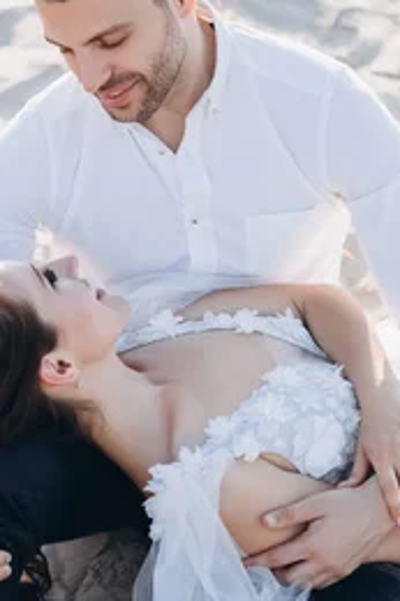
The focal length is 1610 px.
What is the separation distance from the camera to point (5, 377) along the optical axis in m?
3.08

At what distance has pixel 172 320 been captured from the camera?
11.6ft

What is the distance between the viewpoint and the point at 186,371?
3370 mm

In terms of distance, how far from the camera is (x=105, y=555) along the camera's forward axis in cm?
364

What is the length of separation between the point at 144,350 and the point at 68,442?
359mm

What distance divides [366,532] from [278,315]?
1.94 feet

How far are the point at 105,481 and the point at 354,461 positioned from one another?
20.3 inches

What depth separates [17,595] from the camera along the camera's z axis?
3.05 meters

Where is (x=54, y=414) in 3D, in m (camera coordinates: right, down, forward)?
(-0.29, 0.23, 3.25)

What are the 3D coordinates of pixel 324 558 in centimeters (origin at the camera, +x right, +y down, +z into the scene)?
(25, 50, 314)

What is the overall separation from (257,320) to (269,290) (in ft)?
0.43

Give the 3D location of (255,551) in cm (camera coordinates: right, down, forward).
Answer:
(11, 50, 322)

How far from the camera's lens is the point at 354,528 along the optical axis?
10.4 ft

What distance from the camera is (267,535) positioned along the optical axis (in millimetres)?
3195

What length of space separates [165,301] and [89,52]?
2.01 ft

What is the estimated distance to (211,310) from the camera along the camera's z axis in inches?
140

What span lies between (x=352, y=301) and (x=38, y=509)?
0.90 meters

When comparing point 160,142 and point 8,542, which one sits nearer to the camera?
point 8,542

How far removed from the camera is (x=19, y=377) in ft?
10.2
